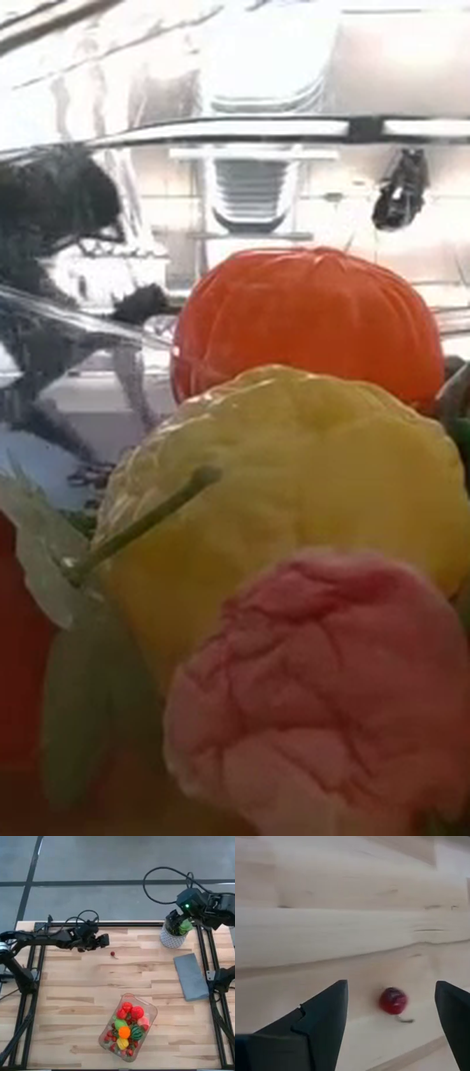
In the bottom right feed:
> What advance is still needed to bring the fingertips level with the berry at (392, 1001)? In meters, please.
approx. 0.058 m
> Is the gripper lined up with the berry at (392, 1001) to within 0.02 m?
no
